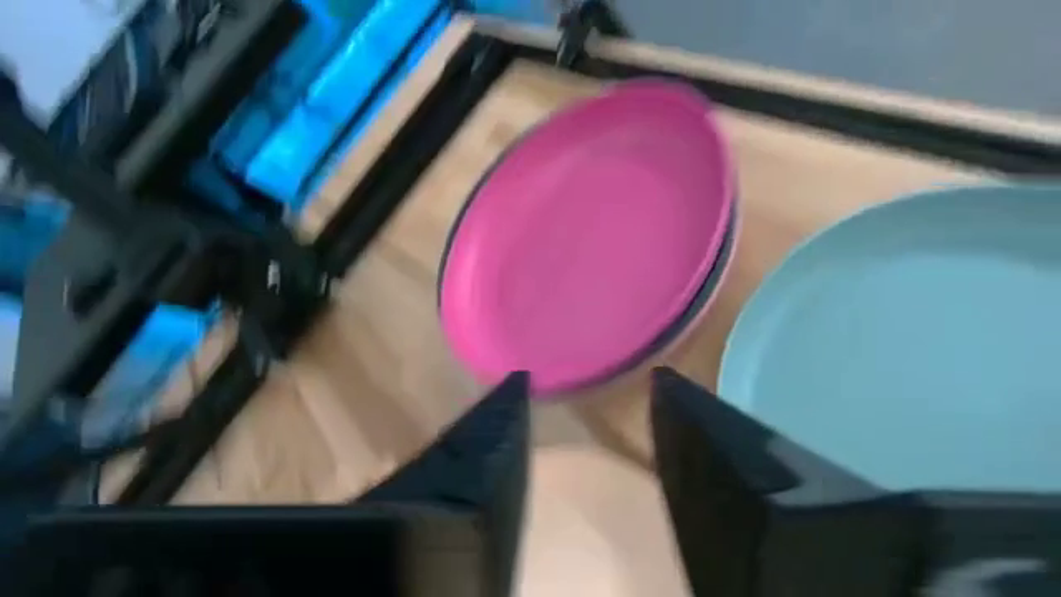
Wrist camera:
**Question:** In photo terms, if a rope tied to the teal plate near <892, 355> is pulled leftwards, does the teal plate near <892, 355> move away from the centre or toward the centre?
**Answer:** Toward the centre.

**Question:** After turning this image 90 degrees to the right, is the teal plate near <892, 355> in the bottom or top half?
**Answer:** Bottom.

